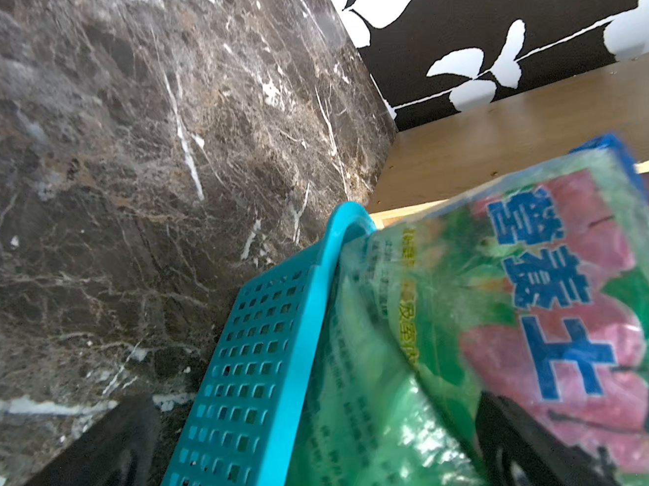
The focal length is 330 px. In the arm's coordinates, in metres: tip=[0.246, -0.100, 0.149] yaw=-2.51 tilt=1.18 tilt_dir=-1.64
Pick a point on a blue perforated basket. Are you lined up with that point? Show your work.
Blue perforated basket: at (223, 483)
Spot straight below the gripper: (91, 382)
Error right in the image ≈ 0.021 m
Error up in the image ≈ -0.033 m
Image right, in the arm's axes = (cos(yaw), sin(yaw)) = (cos(-2.51), sin(-2.51)) = (-0.807, -0.590)
Image up, in the arm's axes = (-sin(yaw), cos(yaw)) = (0.590, -0.807)
Move = error right · image right + error up · image up = 0.021 · (-0.807, -0.590) + (-0.033) · (0.590, -0.807) = (-0.036, 0.014) m
Goal = tip + move = (0.246, -0.100) + (-0.036, 0.014) = (0.210, -0.086) m
Length of the move = √((-0.036)² + 0.014²) = 0.039 m
Lined up (within 0.02 m)? 0.039 ≥ 0.02, so no
